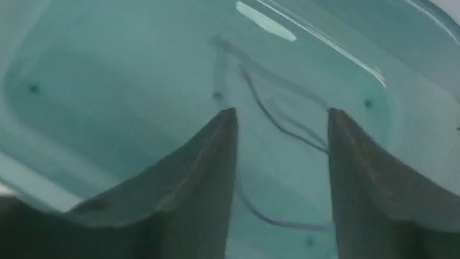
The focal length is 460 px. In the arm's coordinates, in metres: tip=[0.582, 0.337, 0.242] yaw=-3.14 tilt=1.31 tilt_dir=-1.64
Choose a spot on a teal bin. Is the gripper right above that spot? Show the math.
Teal bin: at (423, 41)
Where the gripper would land: (201, 214)
Offset right in the picture ≈ 0.162 m
Offset up in the picture ≈ 0.134 m
Picture right, in the arm's axes = (cos(yaw), sin(yaw)) = (cos(-3.14), sin(-3.14)) = (-1.000, -0.002)
Picture up, in the arm's axes = (-sin(yaw), cos(yaw)) = (0.002, -1.000)
Move = offset right * picture right + offset up * picture up = 0.162 * (-1.000, -0.002) + 0.134 * (0.002, -1.000) = (-0.162, -0.134) m
Target = tip + move = (0.582, 0.337) + (-0.162, -0.134) = (0.420, 0.203) m
Distance to move = sqrt((-0.162)^2 + (-0.134)^2) = 0.210 m
Lined up (within 0.02 m)? 0.210 >= 0.02, so no
